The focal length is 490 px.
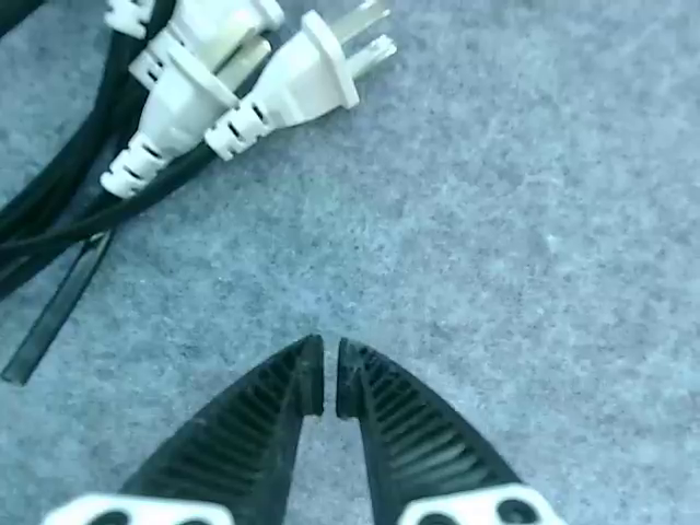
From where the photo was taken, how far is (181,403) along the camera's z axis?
0.132 metres

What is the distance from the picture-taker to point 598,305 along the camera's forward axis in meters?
0.135

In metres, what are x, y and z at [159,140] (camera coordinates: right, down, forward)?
(-0.047, -0.029, 0.117)

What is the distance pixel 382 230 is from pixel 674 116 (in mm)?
85

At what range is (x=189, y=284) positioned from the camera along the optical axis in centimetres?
13.1

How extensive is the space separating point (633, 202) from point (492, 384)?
62 millimetres

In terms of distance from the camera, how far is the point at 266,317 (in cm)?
13.2

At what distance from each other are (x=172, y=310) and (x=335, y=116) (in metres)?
0.067

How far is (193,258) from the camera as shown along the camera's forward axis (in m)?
0.131

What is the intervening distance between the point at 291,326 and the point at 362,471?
0.144 feet

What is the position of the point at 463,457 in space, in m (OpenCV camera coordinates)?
(0.018, 0.034, 0.087)

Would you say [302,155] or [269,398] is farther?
[302,155]

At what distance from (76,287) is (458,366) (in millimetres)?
102

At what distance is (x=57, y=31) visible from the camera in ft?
0.416

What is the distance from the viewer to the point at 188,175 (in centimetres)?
12.1

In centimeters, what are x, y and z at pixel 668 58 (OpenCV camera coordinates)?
(8.3, -5.5, 13.3)

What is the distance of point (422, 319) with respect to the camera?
0.438ft

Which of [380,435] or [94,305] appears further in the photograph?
[94,305]

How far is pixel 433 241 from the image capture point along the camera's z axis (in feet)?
0.435

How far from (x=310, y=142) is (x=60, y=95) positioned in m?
0.065

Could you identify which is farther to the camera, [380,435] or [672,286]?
[672,286]
